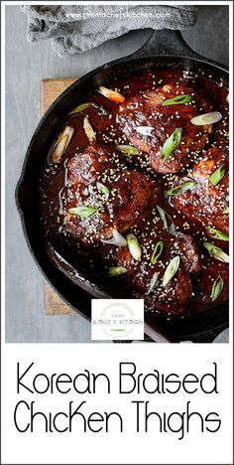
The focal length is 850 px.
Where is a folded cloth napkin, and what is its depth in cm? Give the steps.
Location: (99, 23)
Edge pixels: (28, 29), (196, 15)
Span in pixels = √((196 - 28)² + (29 - 15)²) = 169 px
Physical span ≈ 18.2 cm
Distance from the camera = focal length · physical span / span in pixels = 850 · 18.2 / 169 = 91.5 cm
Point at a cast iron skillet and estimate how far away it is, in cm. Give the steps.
Location: (34, 167)
Edge pixels: (87, 316), (117, 60)
Span in pixels = √((117 - 87)² + (316 - 60)²) = 258 px
Physical span ≈ 28.2 cm
Distance from the camera = focal length · physical span / span in pixels = 850 · 28.2 / 258 = 92.9 cm
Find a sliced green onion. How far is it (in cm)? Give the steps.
Location: (172, 143)
Edge pixels: (163, 161), (180, 127)
Span in pixels = √((180 - 163)² + (161 - 127)²) = 38 px
Physical span ≈ 4.1 cm
Distance from the camera = focal length · physical span / span in pixels = 850 · 4.1 / 38 = 91.7 cm
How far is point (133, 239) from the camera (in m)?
0.923
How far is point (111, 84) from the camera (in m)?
0.946
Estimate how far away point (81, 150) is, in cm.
93.5
